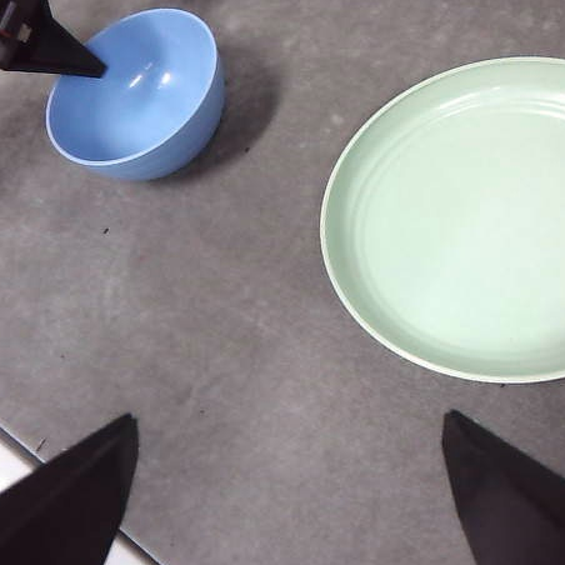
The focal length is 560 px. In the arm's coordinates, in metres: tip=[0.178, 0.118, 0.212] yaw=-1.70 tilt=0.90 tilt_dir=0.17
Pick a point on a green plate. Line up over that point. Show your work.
Green plate: at (510, 218)
Going straight down, the gripper lands at: (422, 520)
Gap right in the picture ~ 0.068 m
Gap up in the picture ~ 0.161 m
Picture right, in the arm's axes = (cos(yaw), sin(yaw)) = (cos(-1.70), sin(-1.70)) = (-0.129, -0.992)
Picture up, in the arm's axes = (-sin(yaw), cos(yaw)) = (0.992, -0.129)
Move = gap right * picture right + gap up * picture up = 0.068 * (-0.129, -0.992) + 0.161 * (0.992, -0.129) = (0.151, -0.088) m
Goal = tip + move = (0.178, 0.118) + (0.151, -0.088) = (0.329, 0.030) m
Length of the move = sqrt(0.151**2 + (-0.088)**2) = 0.175 m
Lined up already (within 0.02 m)? 0.175 >= 0.02, so no
